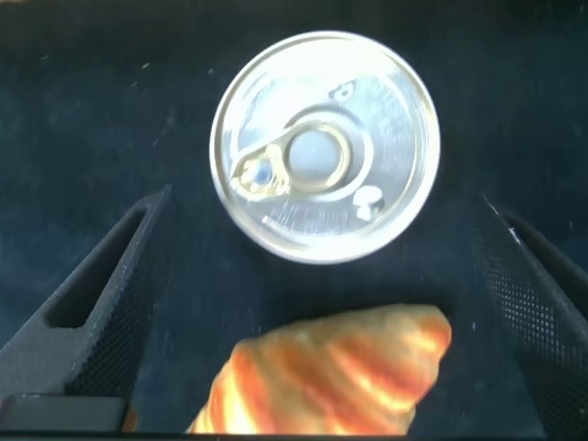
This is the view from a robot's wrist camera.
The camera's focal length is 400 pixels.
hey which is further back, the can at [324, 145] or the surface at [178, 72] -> The surface at [178, 72]
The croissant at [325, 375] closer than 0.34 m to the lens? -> Yes
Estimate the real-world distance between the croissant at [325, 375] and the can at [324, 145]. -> 0.084 m
